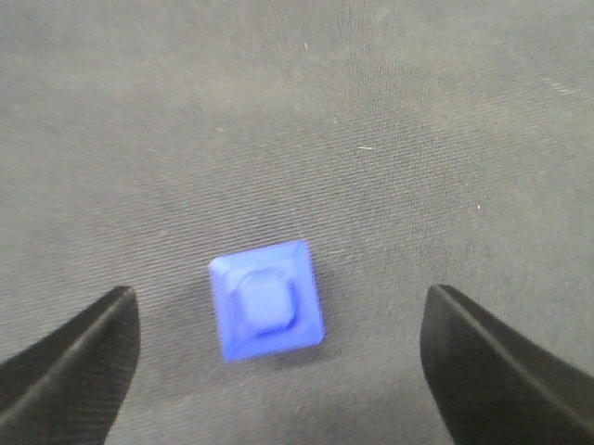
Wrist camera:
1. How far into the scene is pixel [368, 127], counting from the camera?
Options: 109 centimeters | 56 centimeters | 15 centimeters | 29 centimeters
29 centimeters
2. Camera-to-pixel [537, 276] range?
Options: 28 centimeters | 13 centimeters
28 centimeters
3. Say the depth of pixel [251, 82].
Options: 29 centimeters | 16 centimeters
29 centimeters
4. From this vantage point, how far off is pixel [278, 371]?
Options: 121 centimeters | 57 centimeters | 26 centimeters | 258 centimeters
26 centimeters
